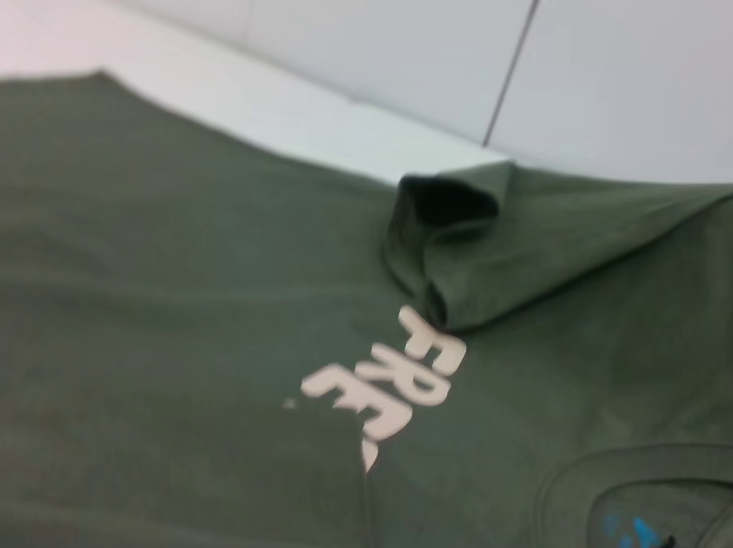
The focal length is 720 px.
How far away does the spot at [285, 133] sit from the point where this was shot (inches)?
Approx. 30.1 inches.

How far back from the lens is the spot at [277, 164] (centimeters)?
Approx. 66.3 centimeters.

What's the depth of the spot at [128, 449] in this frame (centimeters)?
Approx. 29.4 centimeters.

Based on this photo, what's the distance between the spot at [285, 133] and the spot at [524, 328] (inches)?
Approx. 15.5 inches.

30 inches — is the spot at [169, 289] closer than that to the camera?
Yes.

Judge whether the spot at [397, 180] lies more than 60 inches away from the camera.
No.

